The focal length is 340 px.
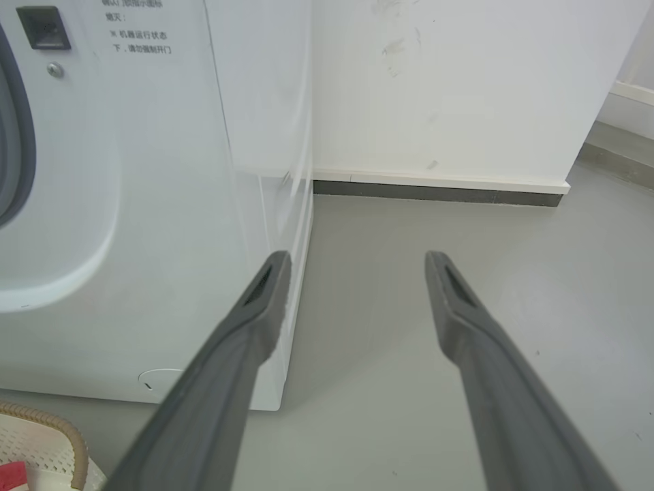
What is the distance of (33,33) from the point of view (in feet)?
0.647

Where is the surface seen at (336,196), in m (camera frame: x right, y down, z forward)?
(0.026, -0.137, 0.943)

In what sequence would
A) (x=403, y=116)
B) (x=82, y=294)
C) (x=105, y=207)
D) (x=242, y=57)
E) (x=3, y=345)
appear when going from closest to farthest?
(x=242, y=57) → (x=105, y=207) → (x=82, y=294) → (x=3, y=345) → (x=403, y=116)

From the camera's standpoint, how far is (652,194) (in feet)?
3.151

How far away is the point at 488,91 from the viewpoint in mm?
733

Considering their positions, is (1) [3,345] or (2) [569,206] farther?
(2) [569,206]

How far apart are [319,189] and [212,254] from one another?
0.684 metres

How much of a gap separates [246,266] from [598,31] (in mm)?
857

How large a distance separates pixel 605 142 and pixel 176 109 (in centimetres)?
146.9

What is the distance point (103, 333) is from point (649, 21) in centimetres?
165.0

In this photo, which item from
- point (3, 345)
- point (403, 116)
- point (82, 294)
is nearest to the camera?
point (82, 294)

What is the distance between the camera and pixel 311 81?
720mm

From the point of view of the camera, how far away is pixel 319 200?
93.2 cm

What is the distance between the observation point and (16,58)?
0.683 feet

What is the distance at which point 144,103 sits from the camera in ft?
0.655

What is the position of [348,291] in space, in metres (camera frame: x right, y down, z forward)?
(0.044, 0.093, 0.683)

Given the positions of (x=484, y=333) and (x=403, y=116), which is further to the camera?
(x=403, y=116)

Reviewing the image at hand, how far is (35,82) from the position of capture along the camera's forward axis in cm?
21.7

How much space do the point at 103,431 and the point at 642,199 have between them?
1.416 metres

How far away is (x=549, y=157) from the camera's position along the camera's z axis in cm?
81.6

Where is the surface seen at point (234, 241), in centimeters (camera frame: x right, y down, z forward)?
(-7.1, -0.4, 26.7)
